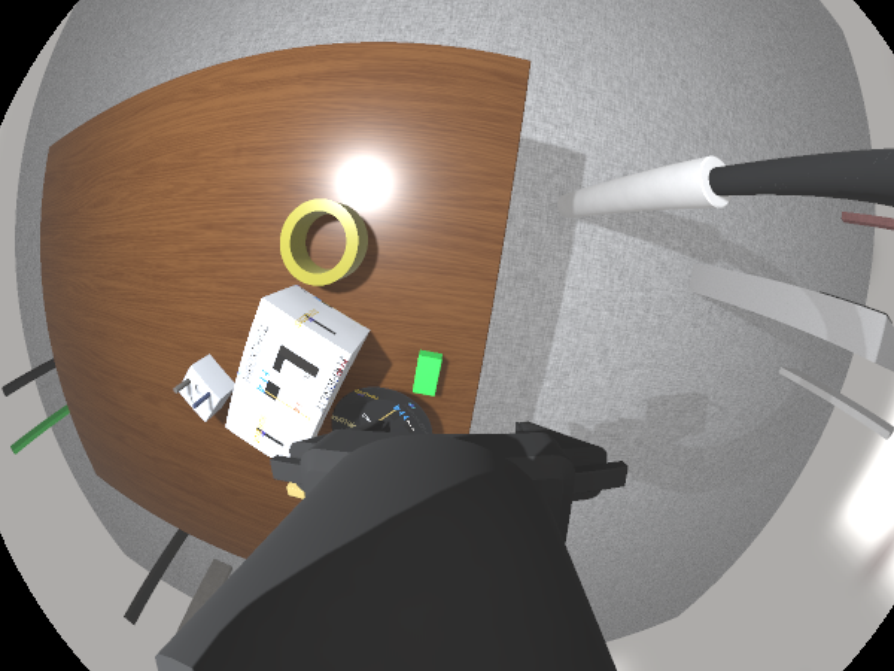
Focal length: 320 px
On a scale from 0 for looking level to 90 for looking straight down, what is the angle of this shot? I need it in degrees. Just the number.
72

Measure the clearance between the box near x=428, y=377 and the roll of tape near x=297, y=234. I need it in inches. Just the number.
5.5

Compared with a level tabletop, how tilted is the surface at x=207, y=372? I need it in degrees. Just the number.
89

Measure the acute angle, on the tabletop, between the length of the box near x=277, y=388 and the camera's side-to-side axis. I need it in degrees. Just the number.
58

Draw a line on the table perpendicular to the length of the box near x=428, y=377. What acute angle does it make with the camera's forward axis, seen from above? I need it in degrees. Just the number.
79

